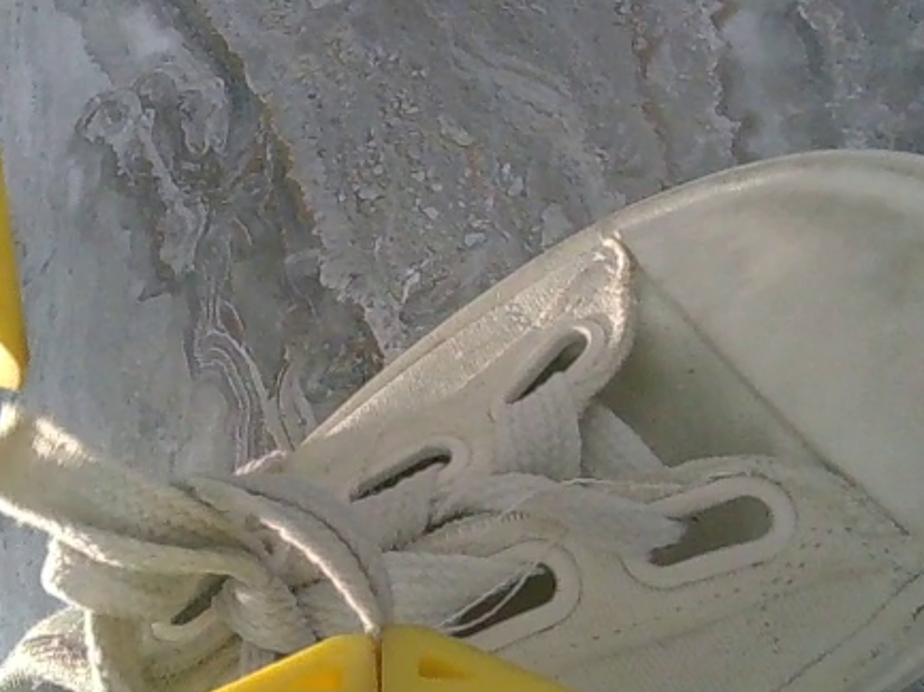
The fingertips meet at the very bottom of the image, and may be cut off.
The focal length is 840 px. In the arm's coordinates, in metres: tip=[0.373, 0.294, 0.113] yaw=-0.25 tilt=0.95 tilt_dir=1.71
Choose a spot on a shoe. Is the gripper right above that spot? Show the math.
Shoe: pixel (713, 473)
Spot straight below the gripper: (592, 689)
Gap right in the picture ≈ 0.036 m
Gap up in the picture ≈ 0.026 m
Picture right, in the arm's axes = (cos(yaw), sin(yaw)) = (cos(-0.25), sin(-0.25)) = (0.969, -0.247)
Picture up, in the arm's axes = (-sin(yaw), cos(yaw)) = (0.247, 0.969)
Move = gap right × picture right + gap up × picture up = 0.036 × (0.969, -0.247) + 0.026 × (0.247, 0.969) = (0.041, 0.016) m
Goal = tip + move = (0.373, 0.294) + (0.041, 0.016) = (0.414, 0.310) m
Distance to move = √(0.041² + 0.016²) = 0.044 m
Lined up (within 0.02 m)? 0.044 ≥ 0.02, so no
